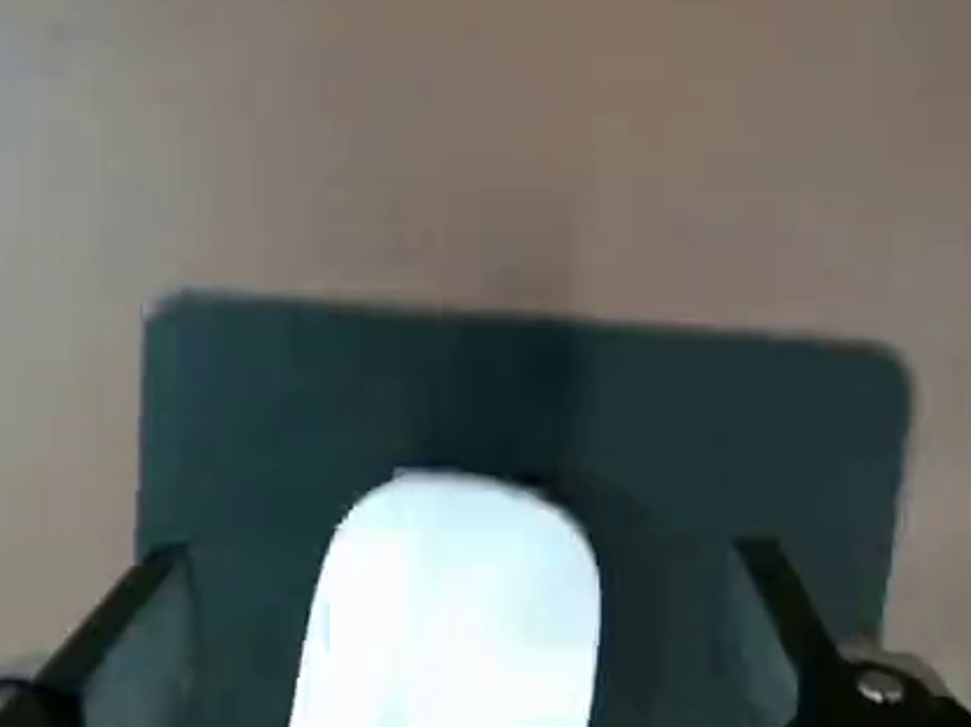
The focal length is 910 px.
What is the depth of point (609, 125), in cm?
18.8
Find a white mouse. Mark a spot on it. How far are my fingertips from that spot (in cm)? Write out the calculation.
Where the fingertips would meet: pixel (470, 550), depth ≈ 15.6 cm
White mouse: pixel (452, 644), depth ≈ 16.8 cm
Ahead = object depth - fingertip depth = 16.8 - 15.6 = 1.2 cm
Right of the fingertips ≈ -0.4 cm
Down from the fingertips ≈ 2.2 cm
Distance = √(ahead² + right² + down²) = √(1.2² + (-0.4)² + 2.2²) = 2.5 cm
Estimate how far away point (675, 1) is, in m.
0.18
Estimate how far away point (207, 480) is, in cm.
19.5
